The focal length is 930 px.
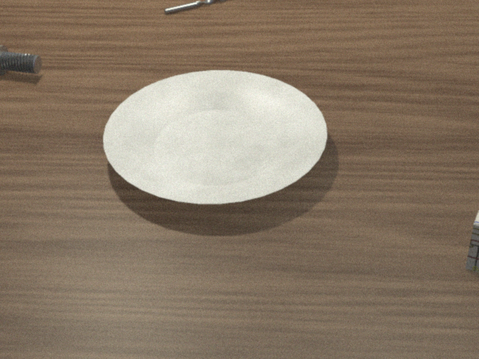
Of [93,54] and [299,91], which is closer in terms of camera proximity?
[299,91]

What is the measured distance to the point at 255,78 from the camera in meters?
0.725

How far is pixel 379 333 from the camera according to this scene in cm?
54.3

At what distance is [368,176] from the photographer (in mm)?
656

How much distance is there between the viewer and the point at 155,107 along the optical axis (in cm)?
70.7

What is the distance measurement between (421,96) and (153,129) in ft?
0.697

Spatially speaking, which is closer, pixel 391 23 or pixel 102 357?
pixel 102 357

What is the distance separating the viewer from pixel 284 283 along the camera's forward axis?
1.893 ft

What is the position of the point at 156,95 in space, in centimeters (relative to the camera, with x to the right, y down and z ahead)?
(-6.4, -6.5, 71.4)

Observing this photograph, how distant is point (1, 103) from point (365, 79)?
29.2 cm

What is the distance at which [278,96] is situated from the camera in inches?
27.96

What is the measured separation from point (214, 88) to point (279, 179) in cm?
12.5

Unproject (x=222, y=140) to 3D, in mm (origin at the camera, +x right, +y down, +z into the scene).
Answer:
(-12, -29, 686)

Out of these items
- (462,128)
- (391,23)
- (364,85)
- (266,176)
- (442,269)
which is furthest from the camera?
(391,23)

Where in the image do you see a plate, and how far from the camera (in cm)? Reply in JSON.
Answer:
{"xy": [215, 137], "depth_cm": 68.9}

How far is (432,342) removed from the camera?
0.537 metres

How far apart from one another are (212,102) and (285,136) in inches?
2.80

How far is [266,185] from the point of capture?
629 millimetres
